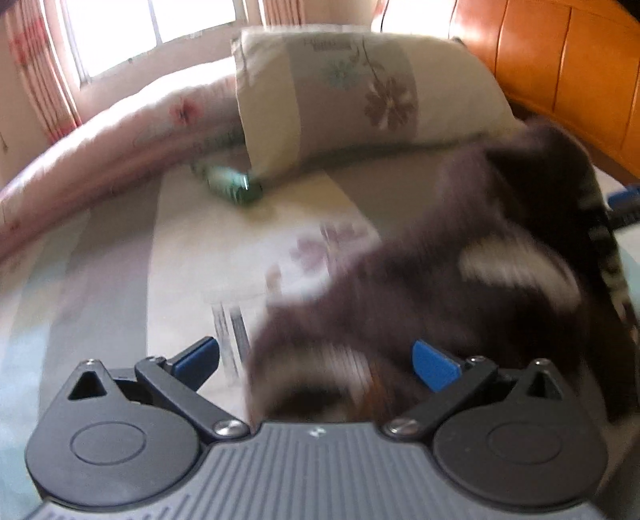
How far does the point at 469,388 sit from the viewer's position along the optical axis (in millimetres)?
74

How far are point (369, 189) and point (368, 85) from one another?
0.204 m

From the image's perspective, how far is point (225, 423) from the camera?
6.2 centimetres

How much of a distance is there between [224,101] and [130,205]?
12.58 inches

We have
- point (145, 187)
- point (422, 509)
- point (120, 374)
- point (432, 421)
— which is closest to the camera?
point (422, 509)

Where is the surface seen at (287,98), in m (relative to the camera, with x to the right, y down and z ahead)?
(-0.057, -0.289, 0.470)

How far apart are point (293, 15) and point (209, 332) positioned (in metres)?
2.243

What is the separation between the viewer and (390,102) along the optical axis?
494 mm

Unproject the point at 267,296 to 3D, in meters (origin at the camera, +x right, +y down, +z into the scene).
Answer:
(-0.064, 0.041, 0.358)

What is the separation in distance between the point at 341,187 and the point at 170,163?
0.446 m

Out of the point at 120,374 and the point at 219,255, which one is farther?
the point at 219,255

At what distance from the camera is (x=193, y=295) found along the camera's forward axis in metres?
0.374

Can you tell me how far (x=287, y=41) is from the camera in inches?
17.90

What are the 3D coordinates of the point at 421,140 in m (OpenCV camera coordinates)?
(0.205, -0.247, 0.549)

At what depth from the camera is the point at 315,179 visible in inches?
20.96

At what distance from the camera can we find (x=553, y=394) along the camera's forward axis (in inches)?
2.53

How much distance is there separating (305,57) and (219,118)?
258 millimetres

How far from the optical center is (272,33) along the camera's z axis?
18.38 inches

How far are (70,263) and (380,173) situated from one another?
66.2 centimetres

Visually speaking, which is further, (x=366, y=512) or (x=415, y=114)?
(x=415, y=114)

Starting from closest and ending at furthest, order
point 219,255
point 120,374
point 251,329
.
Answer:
point 120,374 < point 251,329 < point 219,255

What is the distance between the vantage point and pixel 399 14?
980 millimetres

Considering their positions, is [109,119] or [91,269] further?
[109,119]
